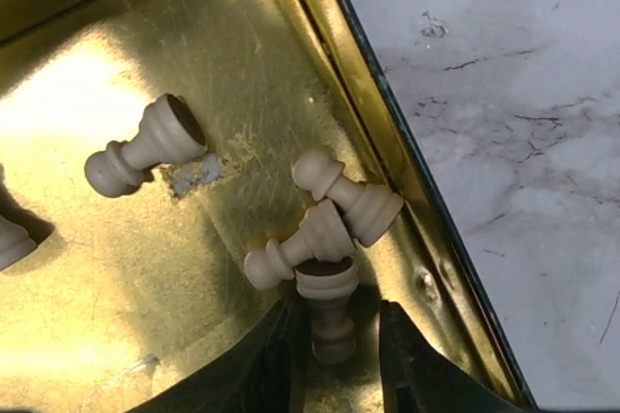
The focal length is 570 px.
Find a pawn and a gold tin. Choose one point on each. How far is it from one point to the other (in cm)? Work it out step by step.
Pawn: pixel (371, 203), depth ~ 14.1 cm
Gold tin: pixel (12, 57), depth ~ 13.3 cm
Offset in the image plane ~ 9.2 cm
Depth offset = 14.1 - 13.3 = 0.8 cm
Distance = sqrt(offset in the image plane**2 + depth offset**2) = sqrt(9.2**2 + 0.8**2) = 9.2 cm
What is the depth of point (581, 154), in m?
0.166
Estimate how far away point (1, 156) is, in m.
0.137
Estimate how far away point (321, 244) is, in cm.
14.0
